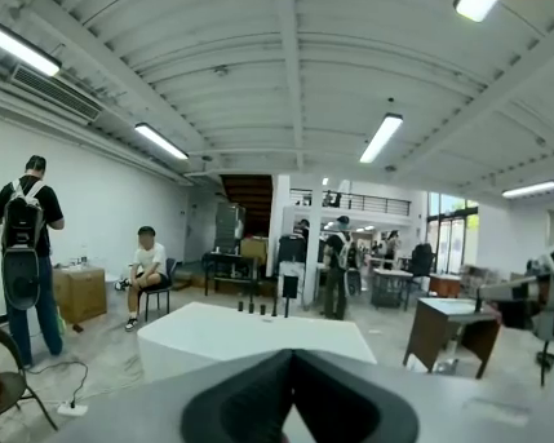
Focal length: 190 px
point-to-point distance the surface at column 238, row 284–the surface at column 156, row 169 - 3.03 m.
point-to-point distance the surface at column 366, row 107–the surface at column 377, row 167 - 1.93 m.
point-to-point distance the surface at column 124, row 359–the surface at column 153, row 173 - 3.99 m.
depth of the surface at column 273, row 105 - 2.40 m.
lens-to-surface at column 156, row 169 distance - 3.80 m.
